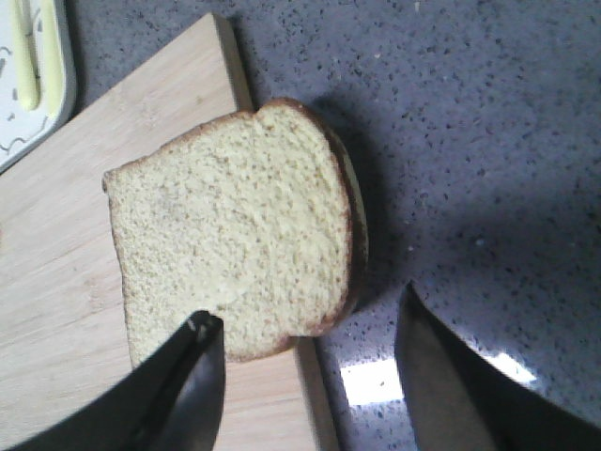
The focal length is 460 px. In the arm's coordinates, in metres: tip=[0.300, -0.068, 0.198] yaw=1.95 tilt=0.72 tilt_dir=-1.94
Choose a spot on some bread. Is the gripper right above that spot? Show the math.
Bread: pixel (238, 221)
Going straight down, the gripper lands at: (426, 309)
Error right in the picture ≈ -0.072 m
Error up in the picture ≈ 0.038 m
Picture right, in the arm's axes = (cos(yaw), sin(yaw)) = (cos(1.95), sin(1.95)) = (-0.370, 0.929)
Picture up, in the arm's axes = (-sin(yaw), cos(yaw)) = (-0.929, -0.370)
Move = error right * picture right + error up * picture up = -0.072 * (-0.370, 0.929) + 0.038 * (-0.929, -0.370) = (-0.009, -0.081) m
Goal = tip + move = (0.300, -0.068) + (-0.009, -0.081) = (0.291, -0.149) m
Distance to move = sqrt((-0.009)^2 + (-0.081)^2) = 0.081 m
Lined up (within 0.02 m)? 0.081 >= 0.02, so no
